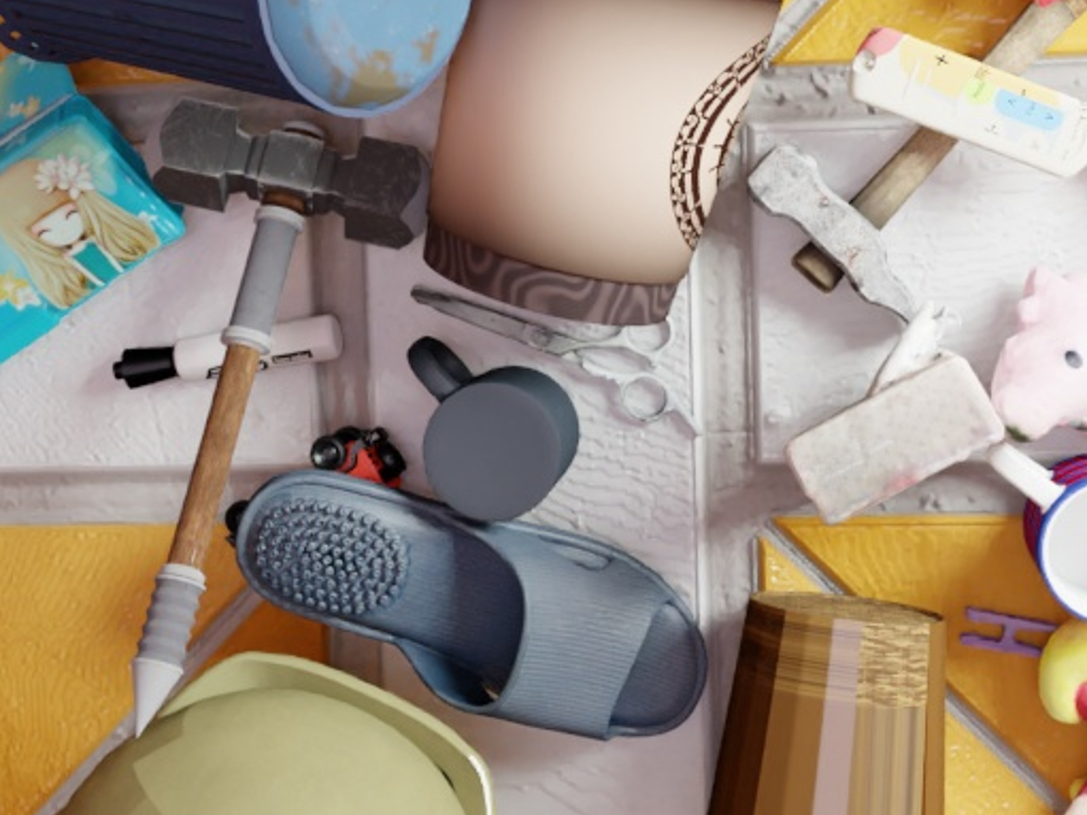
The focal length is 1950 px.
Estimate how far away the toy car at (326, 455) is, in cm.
104.5
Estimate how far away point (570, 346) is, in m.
1.03
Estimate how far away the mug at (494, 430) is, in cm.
101.7
